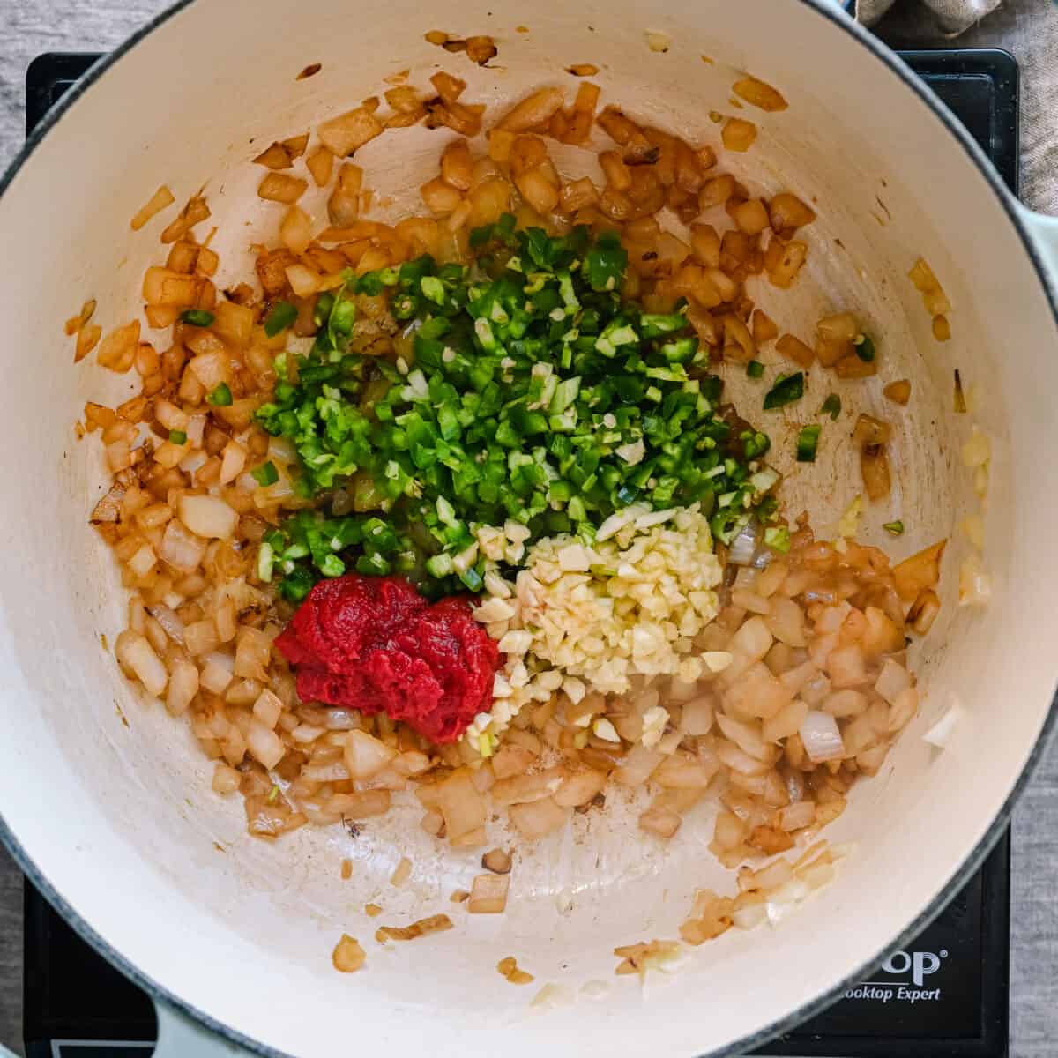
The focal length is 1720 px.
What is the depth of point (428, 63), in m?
0.435
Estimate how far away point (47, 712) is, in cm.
41.9
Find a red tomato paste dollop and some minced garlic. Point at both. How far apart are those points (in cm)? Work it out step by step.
Red tomato paste dollop: at (391, 652), depth ≈ 44.1 cm
Minced garlic: at (599, 610), depth ≈ 44.8 cm
Difference across the image ≈ 5.5 cm
Depth difference = 44.8 - 44.1 = 0.7 cm
Straight-line distance = √(difference across the image² + depth difference²) = √(5.5² + 0.7²) = 5.5 cm
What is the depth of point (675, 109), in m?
0.445
